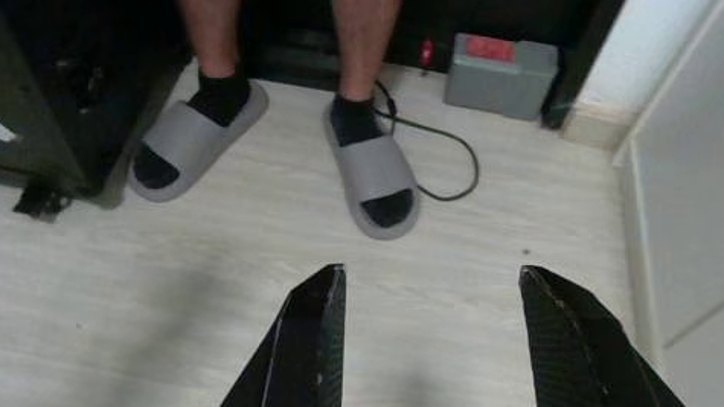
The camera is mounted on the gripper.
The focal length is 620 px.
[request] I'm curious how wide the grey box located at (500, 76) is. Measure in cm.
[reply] Just about 16.8 cm.
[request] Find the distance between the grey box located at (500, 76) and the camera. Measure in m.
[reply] Approximately 1.033 m.
